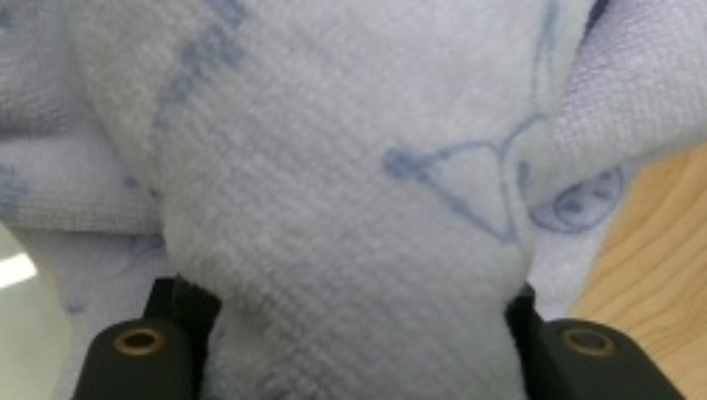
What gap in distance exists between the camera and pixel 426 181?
0.068m

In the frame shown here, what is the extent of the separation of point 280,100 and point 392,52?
0.53 inches

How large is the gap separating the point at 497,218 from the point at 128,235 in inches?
2.55

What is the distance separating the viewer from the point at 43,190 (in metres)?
0.088

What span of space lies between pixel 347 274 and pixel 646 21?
62mm

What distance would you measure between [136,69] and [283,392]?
4.2 cm

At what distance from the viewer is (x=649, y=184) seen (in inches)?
12.79

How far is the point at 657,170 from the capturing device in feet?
1.078

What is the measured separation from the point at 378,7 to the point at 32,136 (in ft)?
0.184

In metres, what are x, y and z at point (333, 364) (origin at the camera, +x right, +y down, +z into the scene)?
(-0.002, 0.018, 0.066)

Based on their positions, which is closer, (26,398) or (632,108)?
(632,108)

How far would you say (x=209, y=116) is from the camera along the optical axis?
69 mm

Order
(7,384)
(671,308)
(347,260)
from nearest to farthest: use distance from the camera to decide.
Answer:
(347,260)
(7,384)
(671,308)

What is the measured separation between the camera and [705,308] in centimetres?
31.8

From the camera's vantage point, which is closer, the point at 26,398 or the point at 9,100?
the point at 9,100

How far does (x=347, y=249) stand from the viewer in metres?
0.066

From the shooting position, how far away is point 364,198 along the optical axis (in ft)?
0.219

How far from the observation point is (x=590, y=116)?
0.318 feet

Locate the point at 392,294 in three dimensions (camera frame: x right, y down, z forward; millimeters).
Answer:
(4, 10, 66)

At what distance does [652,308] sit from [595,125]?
244 mm

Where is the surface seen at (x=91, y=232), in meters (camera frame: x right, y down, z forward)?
(-0.047, 0.006, 0.104)

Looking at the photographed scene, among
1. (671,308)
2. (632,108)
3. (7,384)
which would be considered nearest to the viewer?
(632,108)
